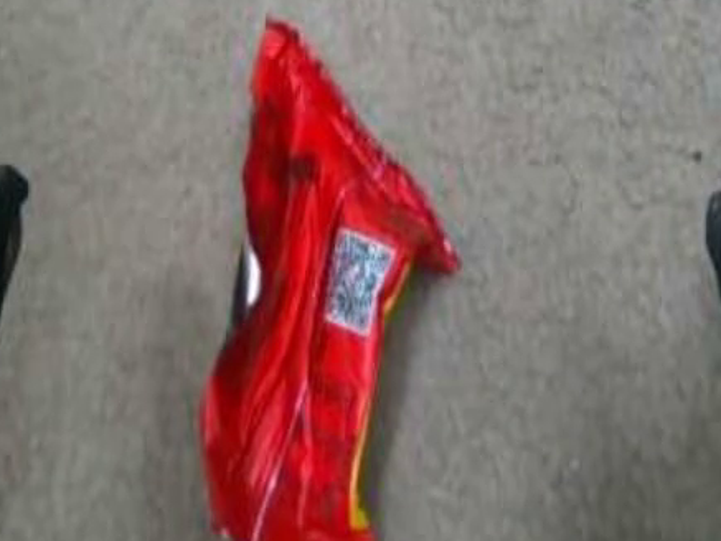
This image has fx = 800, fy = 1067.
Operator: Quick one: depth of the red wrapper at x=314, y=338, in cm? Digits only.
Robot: 14.2
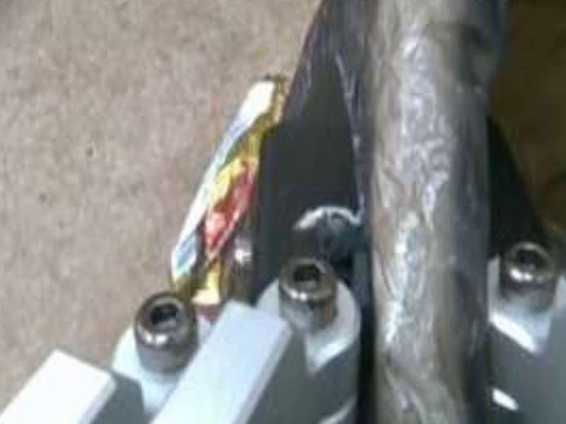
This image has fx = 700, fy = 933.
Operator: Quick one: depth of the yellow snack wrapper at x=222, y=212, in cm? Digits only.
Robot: 57.8
